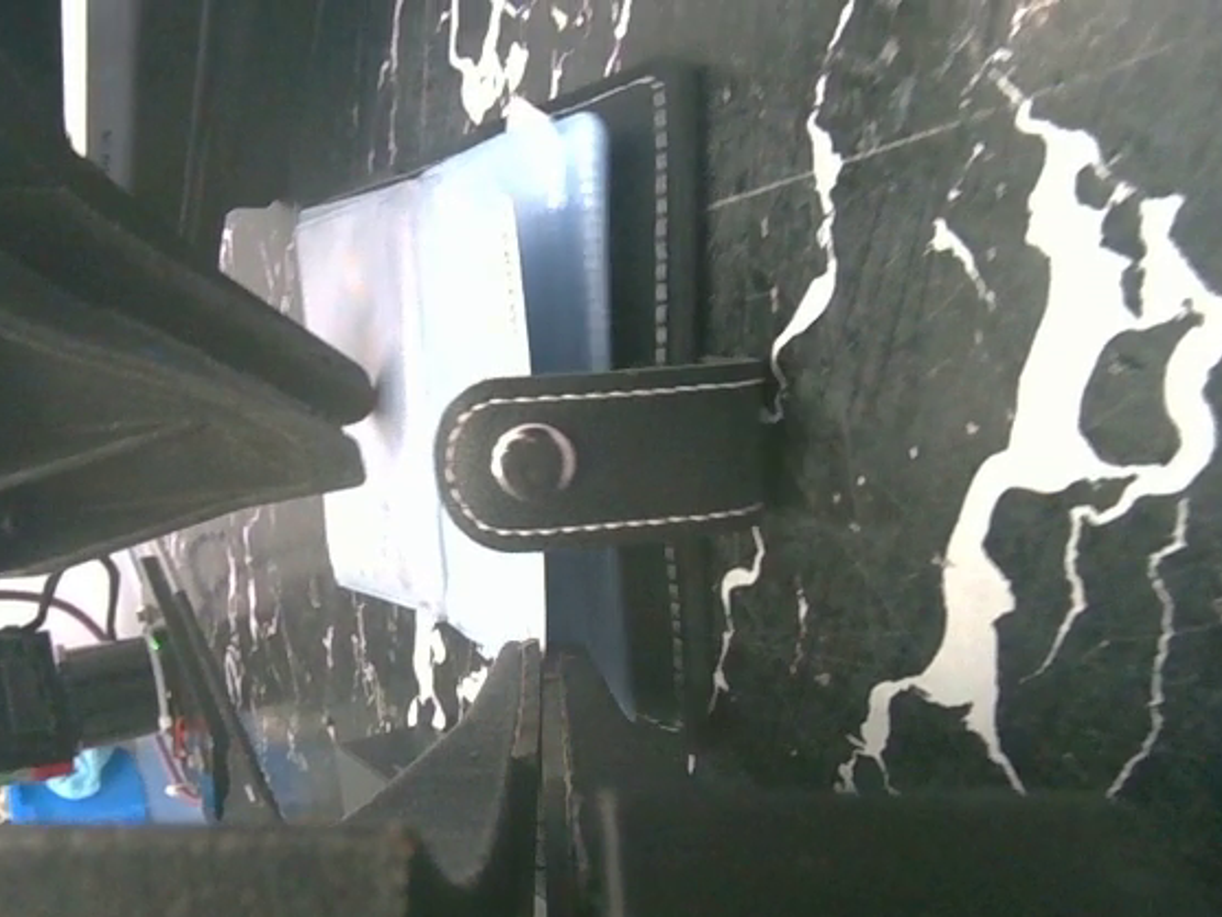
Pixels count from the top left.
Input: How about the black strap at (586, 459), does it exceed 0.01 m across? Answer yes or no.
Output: Yes
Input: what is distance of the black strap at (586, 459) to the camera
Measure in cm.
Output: ~12 cm
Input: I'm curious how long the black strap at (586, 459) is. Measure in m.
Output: ~0.04 m
